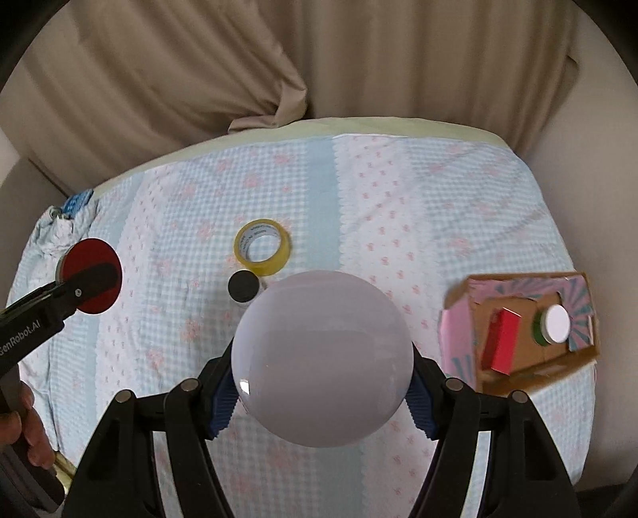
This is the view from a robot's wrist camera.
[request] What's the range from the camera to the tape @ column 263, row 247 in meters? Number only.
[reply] 0.442
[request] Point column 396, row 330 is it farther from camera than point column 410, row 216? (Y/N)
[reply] N
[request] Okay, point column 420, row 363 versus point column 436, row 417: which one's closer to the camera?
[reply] point column 436, row 417
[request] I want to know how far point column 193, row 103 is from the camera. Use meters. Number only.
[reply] 0.535
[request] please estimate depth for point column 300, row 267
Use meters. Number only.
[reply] 0.415
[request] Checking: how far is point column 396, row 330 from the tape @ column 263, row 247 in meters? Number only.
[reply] 0.385
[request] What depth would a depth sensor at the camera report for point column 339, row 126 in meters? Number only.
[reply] 0.560
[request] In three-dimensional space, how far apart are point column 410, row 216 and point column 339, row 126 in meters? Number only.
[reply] 0.329
